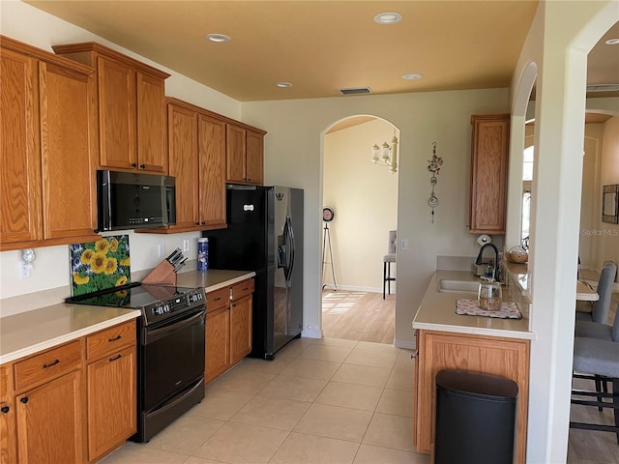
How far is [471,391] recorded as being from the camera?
2.29 meters

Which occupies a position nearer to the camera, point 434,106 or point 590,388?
point 590,388

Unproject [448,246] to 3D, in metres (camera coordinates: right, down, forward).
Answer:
(1.40, 0.15, 4.72)

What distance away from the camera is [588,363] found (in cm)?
267

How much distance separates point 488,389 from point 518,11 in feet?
6.86

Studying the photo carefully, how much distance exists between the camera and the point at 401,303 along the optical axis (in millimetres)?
4906

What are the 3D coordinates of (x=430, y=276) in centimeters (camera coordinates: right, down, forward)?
(124, 46, 478)

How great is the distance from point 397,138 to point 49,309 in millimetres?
5665

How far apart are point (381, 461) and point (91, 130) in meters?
2.60

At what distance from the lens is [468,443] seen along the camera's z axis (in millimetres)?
2254

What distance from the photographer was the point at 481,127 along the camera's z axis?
4137 millimetres

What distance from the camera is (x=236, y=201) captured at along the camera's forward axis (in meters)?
4.41

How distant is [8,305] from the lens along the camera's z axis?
8.53 feet

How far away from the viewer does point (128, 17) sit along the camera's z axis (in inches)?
112

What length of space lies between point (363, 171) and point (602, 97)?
390 cm

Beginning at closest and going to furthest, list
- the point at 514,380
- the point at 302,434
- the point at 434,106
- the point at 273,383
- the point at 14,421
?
1. the point at 14,421
2. the point at 514,380
3. the point at 302,434
4. the point at 273,383
5. the point at 434,106

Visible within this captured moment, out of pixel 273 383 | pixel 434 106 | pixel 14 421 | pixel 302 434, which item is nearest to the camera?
pixel 14 421

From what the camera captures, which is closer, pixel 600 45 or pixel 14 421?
pixel 14 421

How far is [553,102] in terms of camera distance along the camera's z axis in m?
2.31

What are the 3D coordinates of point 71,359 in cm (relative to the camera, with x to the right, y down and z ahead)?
(-119, 64, 234)

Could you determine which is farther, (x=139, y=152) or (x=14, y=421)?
(x=139, y=152)

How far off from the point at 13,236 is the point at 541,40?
285 cm

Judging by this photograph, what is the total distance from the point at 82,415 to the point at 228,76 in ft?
9.72
